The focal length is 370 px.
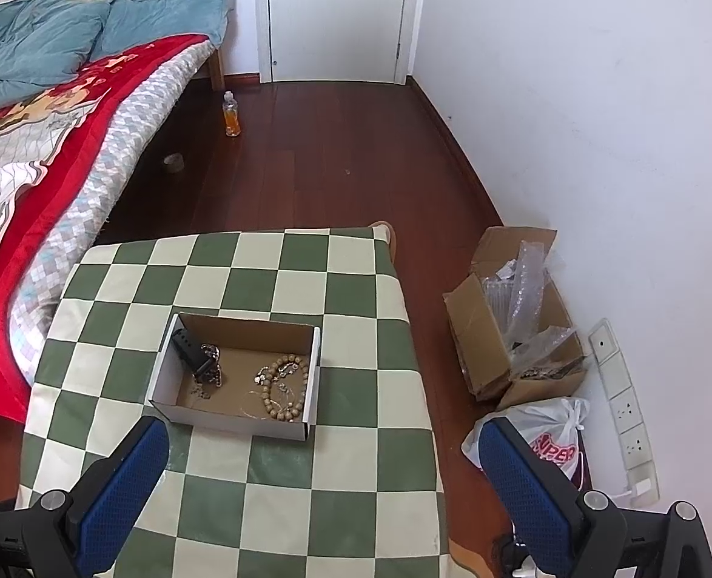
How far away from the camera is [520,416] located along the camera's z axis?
745 millimetres

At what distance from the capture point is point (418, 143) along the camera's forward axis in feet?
5.503

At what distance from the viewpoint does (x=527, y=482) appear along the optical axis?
0.254 ft

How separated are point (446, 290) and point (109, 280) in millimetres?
918

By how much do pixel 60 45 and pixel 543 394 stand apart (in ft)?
7.512

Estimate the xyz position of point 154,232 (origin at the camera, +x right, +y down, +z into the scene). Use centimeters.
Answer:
(-70.3, -20.8, 117.3)

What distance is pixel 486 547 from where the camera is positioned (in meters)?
0.674

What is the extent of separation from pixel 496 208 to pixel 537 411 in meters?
0.797

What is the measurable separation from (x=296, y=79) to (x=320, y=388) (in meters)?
2.189

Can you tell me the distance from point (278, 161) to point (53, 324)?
119.6cm

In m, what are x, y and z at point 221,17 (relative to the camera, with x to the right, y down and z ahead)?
(-0.628, -1.386, 1.425)

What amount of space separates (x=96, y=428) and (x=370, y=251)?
0.481 meters

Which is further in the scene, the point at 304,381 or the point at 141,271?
the point at 141,271

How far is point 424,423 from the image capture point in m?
0.433

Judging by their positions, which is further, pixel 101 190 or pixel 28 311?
pixel 101 190

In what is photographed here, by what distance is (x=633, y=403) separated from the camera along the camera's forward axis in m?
0.614

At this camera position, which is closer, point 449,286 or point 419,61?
point 449,286

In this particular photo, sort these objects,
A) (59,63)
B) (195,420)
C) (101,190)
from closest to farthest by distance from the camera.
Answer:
(195,420) < (101,190) < (59,63)

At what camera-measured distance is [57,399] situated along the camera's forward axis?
0.380 meters

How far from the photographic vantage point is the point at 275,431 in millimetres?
380

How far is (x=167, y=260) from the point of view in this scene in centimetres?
55.1

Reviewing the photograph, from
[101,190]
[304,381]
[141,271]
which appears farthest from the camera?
[101,190]

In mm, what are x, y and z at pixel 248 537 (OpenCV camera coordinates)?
(-110, 266, 326)
